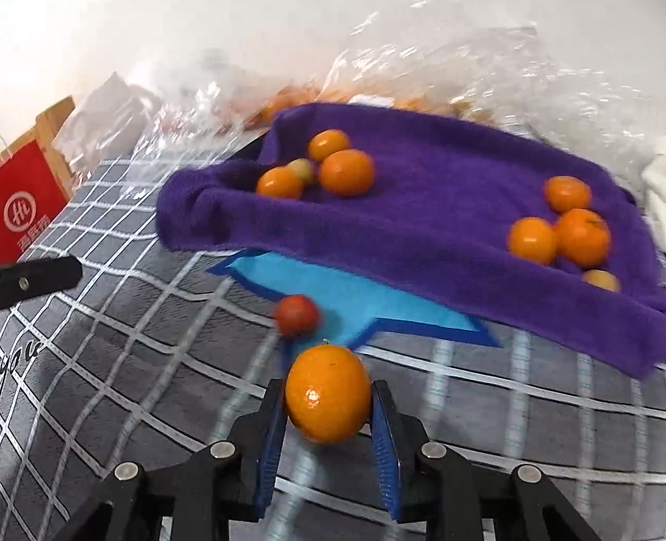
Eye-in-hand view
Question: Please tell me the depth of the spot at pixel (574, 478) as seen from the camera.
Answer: about 3.6 inches

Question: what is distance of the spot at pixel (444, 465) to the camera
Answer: about 2.6 inches

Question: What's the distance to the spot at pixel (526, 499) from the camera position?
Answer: about 1.9 inches

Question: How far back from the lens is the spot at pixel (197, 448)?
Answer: about 4.6 inches

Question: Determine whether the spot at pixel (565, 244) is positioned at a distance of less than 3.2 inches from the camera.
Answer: nope

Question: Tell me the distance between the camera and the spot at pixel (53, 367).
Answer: about 5.7 inches

